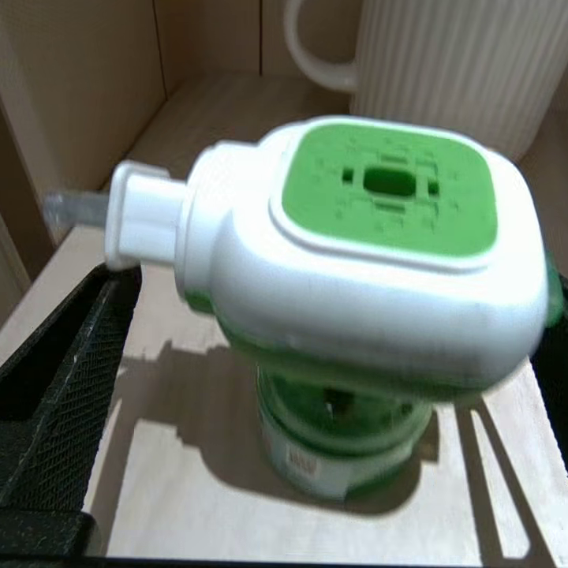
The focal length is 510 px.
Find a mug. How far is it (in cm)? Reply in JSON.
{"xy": [455, 69], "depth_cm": 19.9}
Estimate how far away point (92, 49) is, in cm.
19.9
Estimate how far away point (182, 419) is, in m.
0.149
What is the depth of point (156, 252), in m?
0.091
